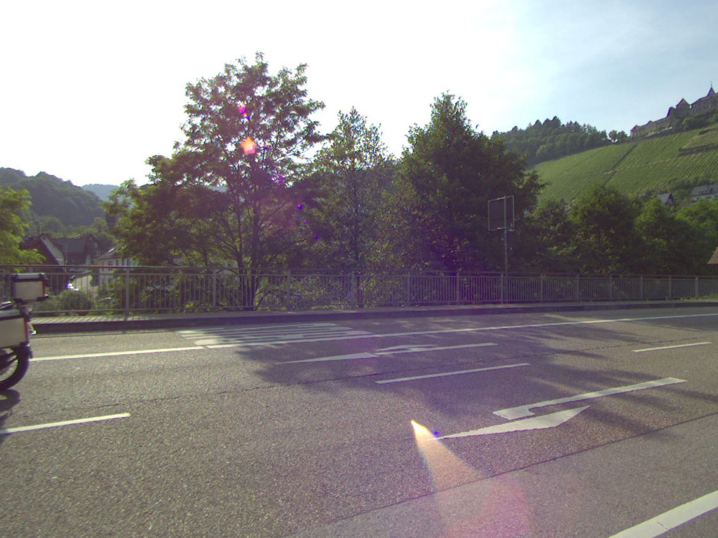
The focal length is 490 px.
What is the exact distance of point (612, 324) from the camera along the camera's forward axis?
13.5 meters

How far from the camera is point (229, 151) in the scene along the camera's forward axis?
17201 millimetres

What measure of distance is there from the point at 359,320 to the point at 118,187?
38.4ft

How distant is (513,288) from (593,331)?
41.6 ft

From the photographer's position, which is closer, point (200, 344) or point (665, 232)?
point (200, 344)

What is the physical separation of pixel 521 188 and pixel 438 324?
18.2 m

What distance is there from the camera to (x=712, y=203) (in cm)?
8100

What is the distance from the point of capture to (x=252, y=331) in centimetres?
1045

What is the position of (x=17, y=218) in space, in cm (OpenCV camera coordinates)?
(-1005, -142, 1398)

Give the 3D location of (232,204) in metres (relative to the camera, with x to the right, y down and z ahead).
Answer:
(-4.62, -2.25, 17.63)

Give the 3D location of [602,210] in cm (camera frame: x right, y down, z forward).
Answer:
(2334, -540, 4859)

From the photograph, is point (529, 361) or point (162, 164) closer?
point (529, 361)

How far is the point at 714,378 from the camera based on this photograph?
7.05 meters

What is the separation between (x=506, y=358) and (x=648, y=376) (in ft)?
6.34

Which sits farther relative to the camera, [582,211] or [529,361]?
[582,211]

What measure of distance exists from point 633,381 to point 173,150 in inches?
710

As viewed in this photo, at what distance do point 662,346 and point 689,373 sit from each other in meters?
2.65

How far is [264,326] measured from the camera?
1109 centimetres

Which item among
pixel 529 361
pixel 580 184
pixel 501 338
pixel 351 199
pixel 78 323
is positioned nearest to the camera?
pixel 78 323

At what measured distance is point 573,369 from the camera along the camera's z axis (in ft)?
24.6

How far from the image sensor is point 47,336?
18.2ft

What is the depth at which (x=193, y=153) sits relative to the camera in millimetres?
19319

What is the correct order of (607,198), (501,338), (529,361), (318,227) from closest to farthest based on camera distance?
1. (529,361)
2. (501,338)
3. (318,227)
4. (607,198)
